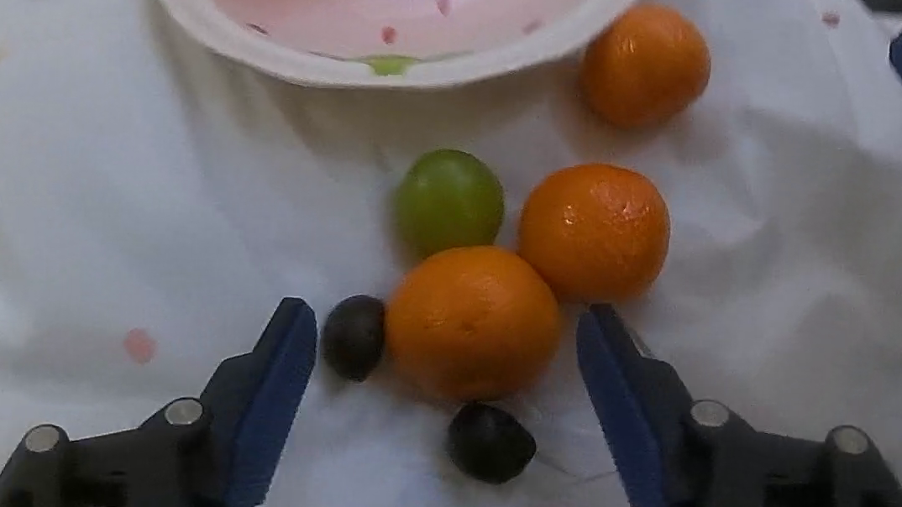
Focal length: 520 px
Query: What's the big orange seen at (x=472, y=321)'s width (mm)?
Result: 43 mm.
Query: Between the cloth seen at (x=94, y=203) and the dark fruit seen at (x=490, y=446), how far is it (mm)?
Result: 135 mm.
